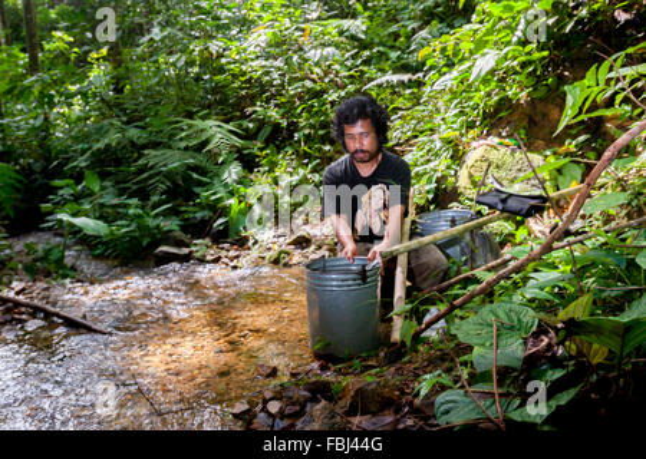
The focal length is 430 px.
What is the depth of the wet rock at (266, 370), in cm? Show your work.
Edge pixels: (256, 368), (278, 372)
Real size ~ 12.0 cm
Size in pixels = sqrt((278 - 256)**2 + (372 - 368)**2) = 22 px
Distance from the camera = focal length * real size / size in pixels = 430 * 12.0 / 22 = 234.5 cm
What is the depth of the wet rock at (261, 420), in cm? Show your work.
Edge pixels: (251, 422), (273, 422)
Real size ~ 9.2 cm
Size in pixels = 273 - 251 = 22 px
Distance from the camera = focal length * real size / size in pixels = 430 * 9.2 / 22 = 179.8 cm
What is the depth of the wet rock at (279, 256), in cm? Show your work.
Edge pixels: (266, 257), (291, 259)
Real size ~ 27.0 cm
Size in pixels = sqrt((291 - 266)**2 + (259 - 257)**2) = 25 px
Distance from the camera = focal length * real size / size in pixels = 430 * 27.0 / 25 = 464.4 cm
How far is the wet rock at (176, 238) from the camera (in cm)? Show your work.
Edge pixels: (164, 236), (191, 241)
Real size ~ 32.8 cm
Size in pixels = sqrt((191 - 164)**2 + (241 - 236)**2) = 27 px
Distance from the camera = focal length * real size / size in pixels = 430 * 32.8 / 27 = 522.4 cm
